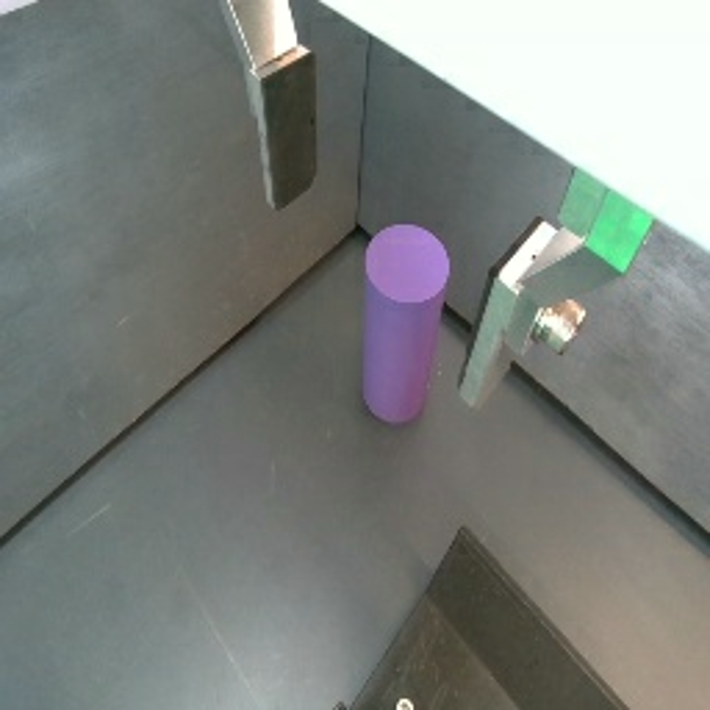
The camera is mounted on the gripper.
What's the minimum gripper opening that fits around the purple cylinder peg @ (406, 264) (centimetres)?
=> That'd be about 4.4 cm.
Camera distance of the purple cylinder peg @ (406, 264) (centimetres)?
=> 25.9 cm or so.
